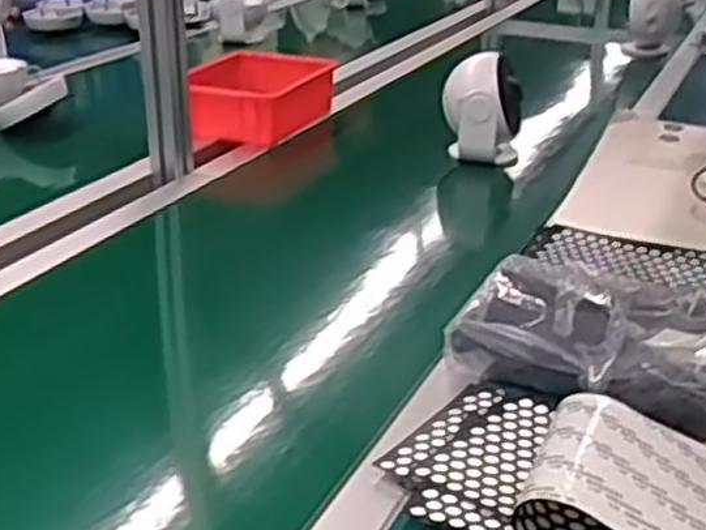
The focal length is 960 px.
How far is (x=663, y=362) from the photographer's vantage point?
2.292 ft

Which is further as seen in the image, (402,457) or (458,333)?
(458,333)

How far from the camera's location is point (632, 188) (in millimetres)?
1158

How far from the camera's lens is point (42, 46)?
2.093 m

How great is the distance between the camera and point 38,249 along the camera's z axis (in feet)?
3.264

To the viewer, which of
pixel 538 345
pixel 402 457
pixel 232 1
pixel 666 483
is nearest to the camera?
pixel 666 483

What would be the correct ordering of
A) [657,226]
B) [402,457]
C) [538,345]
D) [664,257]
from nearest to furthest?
1. [402,457]
2. [538,345]
3. [664,257]
4. [657,226]

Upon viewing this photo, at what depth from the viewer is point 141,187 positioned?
116.7 cm

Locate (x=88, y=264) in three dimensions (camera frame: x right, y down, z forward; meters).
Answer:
(-0.335, 0.000, 1.204)

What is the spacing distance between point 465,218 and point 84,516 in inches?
26.07

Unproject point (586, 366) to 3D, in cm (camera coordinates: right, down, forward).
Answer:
(16.6, 7.2, 68.6)

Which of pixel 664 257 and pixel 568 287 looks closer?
pixel 568 287

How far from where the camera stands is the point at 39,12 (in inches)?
80.42

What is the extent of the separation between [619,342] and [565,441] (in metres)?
0.121

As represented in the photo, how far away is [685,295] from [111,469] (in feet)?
2.731

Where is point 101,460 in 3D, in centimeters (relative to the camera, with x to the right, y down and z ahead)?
(-34.5, 26.7, 128.7)

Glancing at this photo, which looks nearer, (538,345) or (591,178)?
(538,345)

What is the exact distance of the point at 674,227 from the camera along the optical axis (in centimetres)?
111.5

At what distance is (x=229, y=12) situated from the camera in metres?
1.889

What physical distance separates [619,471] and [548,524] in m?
0.052

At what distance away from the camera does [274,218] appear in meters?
2.336

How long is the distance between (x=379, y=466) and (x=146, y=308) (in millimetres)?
702

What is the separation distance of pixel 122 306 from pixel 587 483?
82.6cm
